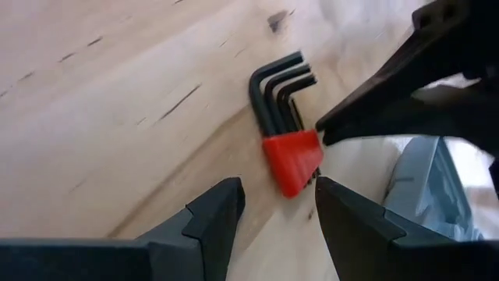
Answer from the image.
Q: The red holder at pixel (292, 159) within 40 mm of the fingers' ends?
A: yes
